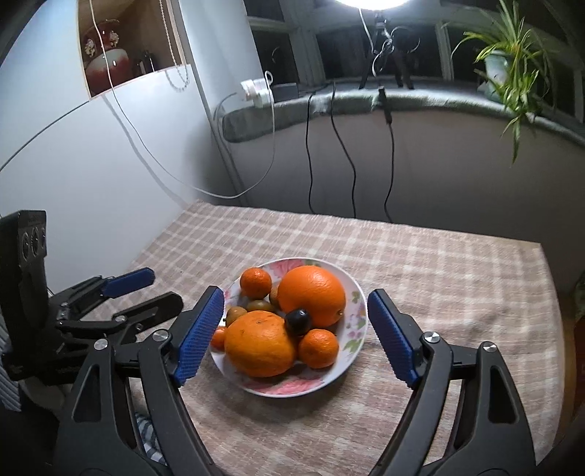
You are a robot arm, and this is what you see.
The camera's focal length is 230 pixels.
### If I'm looking through this camera, how far away is the surface at column 446, row 249?
281 millimetres

### Checking: how far is the surface at column 446, row 249 from the surface at column 378, row 331?
263 millimetres

### Tell me which of the surface at column 189, row 355 and the surface at column 378, row 331 sits nearer to the lens.
The surface at column 189, row 355

### hey which is further back, the surface at column 403, row 73 or the surface at column 428, row 322
The surface at column 403, row 73

### Of the surface at column 318, row 138 and the surface at column 486, row 243, which has the smaller depth?
The surface at column 486, row 243

